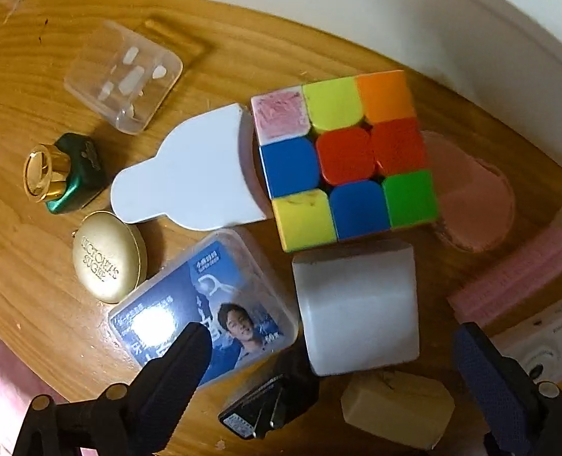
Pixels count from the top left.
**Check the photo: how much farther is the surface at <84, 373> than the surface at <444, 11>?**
140 mm

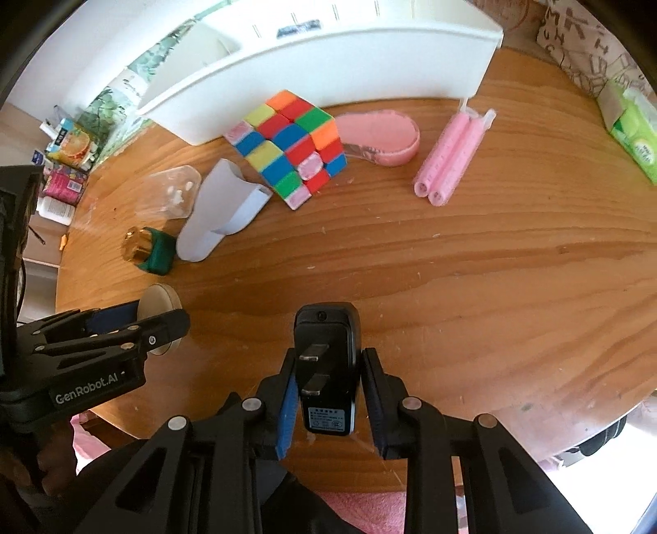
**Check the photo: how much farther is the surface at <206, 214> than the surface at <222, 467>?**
123 mm

